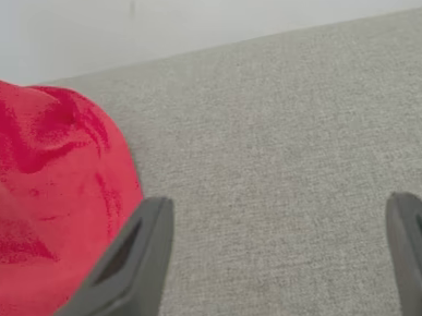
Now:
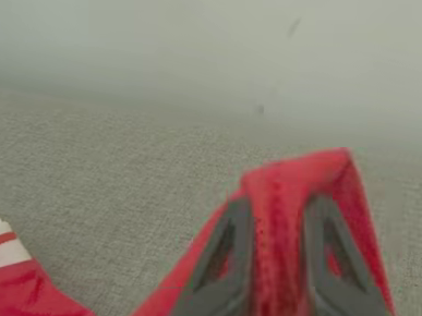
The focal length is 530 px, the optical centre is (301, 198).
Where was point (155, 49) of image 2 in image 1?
[32, 60]
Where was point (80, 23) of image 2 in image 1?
out of view
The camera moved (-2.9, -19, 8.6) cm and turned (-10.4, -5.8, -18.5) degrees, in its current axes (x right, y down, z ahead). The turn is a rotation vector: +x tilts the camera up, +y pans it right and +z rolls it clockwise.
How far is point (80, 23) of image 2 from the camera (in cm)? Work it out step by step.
In image 1: out of view, so can't triangulate
Estimated depth ≈ 44.2 cm
